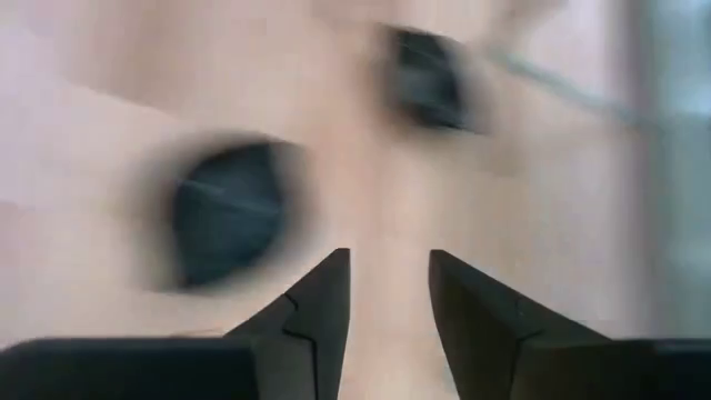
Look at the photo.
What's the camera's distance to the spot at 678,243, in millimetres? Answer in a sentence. The spot at 678,243 appears at a camera distance of 444 mm.
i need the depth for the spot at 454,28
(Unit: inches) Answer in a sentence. The spot at 454,28 lies at roughly 14.1 in from the camera.
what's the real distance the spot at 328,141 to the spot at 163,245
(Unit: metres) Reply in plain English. Straight-line distance, the spot at 328,141 to the spot at 163,245: 0.132 m.
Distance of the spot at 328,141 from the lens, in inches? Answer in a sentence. The distance from the camera to the spot at 328,141 is 10.8 in.
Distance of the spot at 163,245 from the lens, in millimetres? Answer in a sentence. The spot at 163,245 appears at a camera distance of 213 mm.
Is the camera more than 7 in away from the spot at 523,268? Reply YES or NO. YES.
